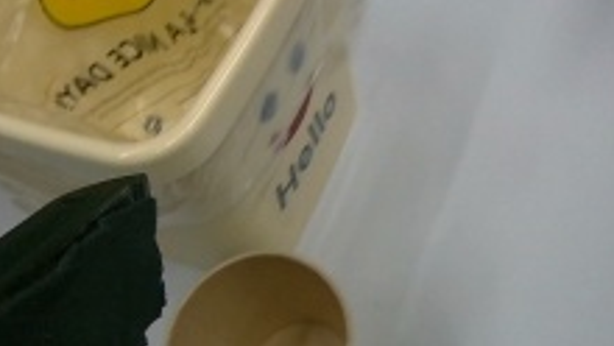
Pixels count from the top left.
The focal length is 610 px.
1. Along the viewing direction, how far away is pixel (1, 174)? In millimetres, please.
280 millimetres.
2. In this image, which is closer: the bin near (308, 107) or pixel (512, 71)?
The bin near (308, 107).
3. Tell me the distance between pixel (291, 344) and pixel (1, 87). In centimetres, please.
19.5 centimetres.
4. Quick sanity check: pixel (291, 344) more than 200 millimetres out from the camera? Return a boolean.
True
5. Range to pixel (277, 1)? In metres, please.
0.236 metres.
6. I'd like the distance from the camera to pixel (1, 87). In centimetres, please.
32.7 centimetres.
